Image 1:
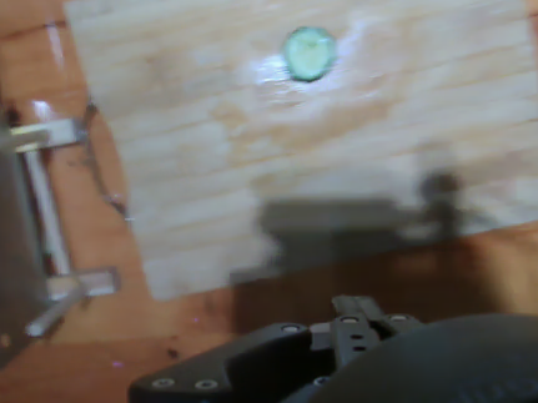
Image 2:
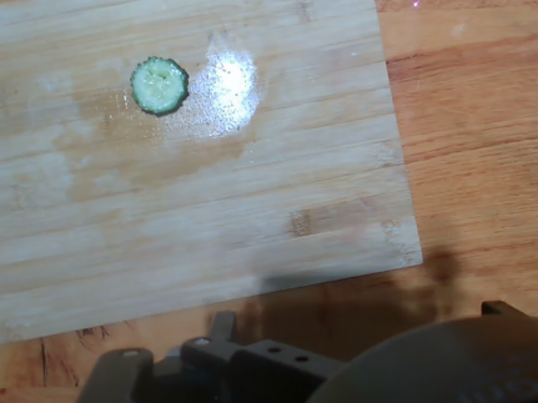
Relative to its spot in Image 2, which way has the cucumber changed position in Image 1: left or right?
right
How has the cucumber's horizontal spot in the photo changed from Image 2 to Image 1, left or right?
right
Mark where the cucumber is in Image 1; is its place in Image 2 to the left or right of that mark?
left
